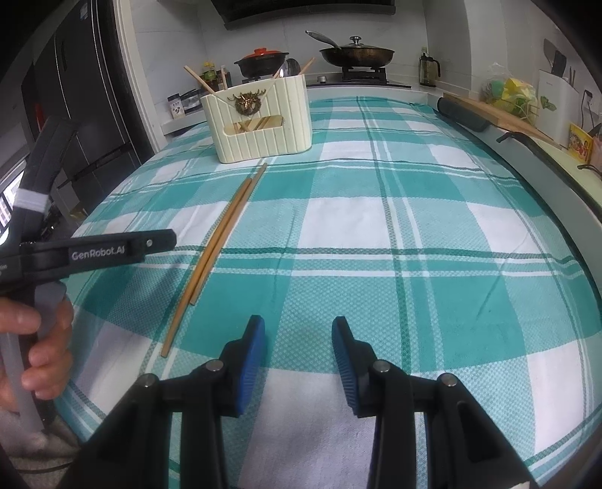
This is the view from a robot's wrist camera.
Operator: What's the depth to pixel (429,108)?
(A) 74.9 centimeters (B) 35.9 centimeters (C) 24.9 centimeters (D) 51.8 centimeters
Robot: (D) 51.8 centimeters
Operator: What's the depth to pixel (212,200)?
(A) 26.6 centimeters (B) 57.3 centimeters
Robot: (A) 26.6 centimeters
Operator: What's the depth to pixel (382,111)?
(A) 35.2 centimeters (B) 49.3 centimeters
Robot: (B) 49.3 centimeters
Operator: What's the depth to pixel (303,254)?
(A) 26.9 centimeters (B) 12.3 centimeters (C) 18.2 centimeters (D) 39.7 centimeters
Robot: (C) 18.2 centimeters
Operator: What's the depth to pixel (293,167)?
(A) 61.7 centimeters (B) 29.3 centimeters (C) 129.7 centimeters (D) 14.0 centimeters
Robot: (B) 29.3 centimeters
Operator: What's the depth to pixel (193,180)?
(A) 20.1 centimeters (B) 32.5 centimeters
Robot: (B) 32.5 centimeters
